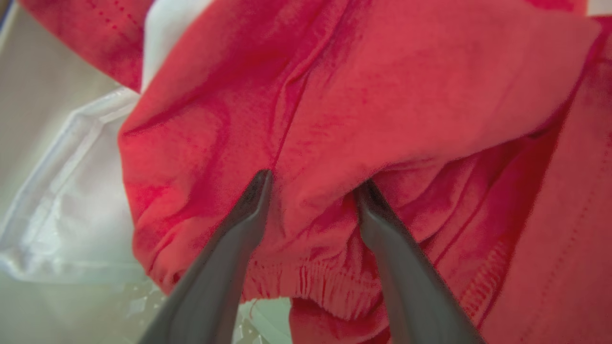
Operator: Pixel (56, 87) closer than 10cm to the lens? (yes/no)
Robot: No.
